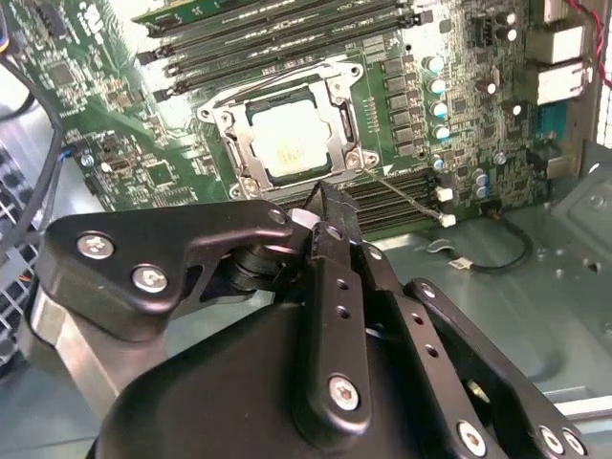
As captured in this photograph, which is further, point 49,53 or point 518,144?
point 518,144

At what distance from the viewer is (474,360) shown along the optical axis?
0.316ft

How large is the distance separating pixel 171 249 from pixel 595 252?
0.652ft

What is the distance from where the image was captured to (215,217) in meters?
0.097

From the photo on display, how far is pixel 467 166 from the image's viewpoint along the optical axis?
251 mm

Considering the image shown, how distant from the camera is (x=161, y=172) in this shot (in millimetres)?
254

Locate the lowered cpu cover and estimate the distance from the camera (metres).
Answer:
(342,120), 0.230 metres

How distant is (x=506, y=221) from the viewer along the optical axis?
0.828 feet

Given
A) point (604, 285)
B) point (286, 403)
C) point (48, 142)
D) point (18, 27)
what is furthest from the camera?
point (48, 142)

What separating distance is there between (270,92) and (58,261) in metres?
0.182

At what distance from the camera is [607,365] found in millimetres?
161

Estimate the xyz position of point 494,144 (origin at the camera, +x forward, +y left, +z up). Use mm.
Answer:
(243, -123, 53)

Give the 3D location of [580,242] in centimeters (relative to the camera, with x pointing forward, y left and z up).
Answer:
(19.2, -14.2, -0.7)

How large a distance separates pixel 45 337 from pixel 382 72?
8.23 inches

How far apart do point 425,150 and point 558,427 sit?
0.190 metres

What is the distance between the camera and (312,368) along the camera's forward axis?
6.4 cm

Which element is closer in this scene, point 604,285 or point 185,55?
point 604,285

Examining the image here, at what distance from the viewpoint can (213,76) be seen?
220mm
